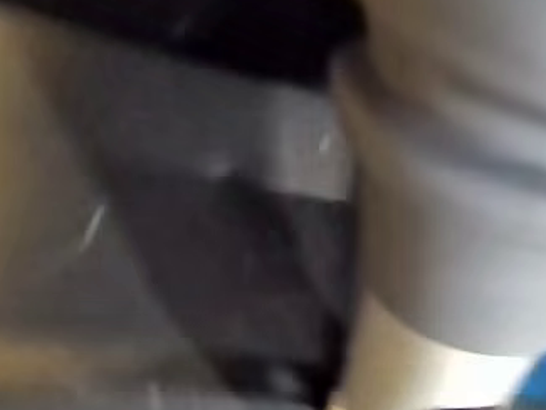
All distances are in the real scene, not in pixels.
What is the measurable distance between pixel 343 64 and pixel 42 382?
0.12 metres

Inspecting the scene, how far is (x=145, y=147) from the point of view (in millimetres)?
161

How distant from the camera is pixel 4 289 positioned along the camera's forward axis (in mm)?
153

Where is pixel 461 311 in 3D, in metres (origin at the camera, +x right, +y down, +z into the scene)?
(0.031, 0.017, 0.078)

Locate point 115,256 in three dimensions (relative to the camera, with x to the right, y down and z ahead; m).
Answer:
(-0.045, 0.016, 0.157)

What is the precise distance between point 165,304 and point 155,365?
0.059 feet

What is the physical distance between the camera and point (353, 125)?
10.1cm

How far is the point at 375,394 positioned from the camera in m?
0.08

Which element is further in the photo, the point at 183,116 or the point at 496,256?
the point at 183,116

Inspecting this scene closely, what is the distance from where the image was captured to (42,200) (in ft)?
0.55

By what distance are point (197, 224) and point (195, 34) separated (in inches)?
2.16

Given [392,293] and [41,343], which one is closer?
[392,293]

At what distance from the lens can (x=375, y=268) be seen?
0.291ft

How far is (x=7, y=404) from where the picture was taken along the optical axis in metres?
0.15

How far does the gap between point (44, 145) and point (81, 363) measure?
0.215 ft

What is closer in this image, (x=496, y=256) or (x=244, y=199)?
(x=496, y=256)

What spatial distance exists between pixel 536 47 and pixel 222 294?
0.351 feet

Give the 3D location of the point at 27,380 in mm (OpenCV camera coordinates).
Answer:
(-67, 49, 150)

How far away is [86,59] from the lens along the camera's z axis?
0.564 feet

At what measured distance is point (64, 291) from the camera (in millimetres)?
167
